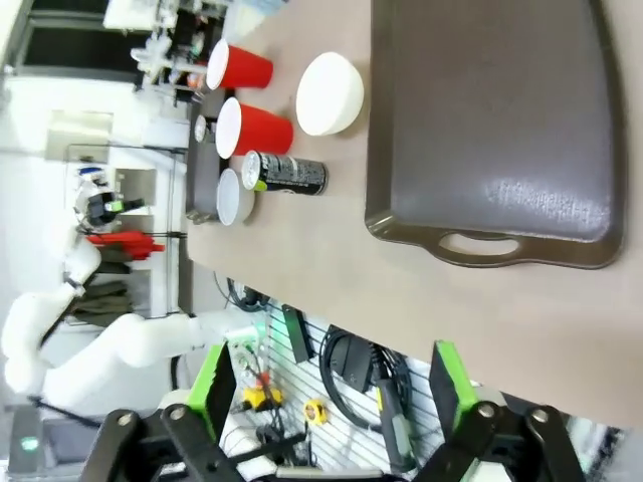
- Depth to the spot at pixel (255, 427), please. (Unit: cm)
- Around 97.9 cm.
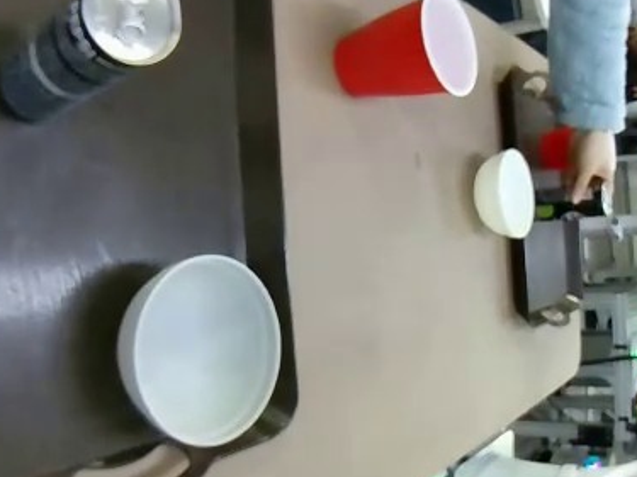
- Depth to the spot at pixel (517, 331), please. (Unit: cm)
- Around 91.4 cm.
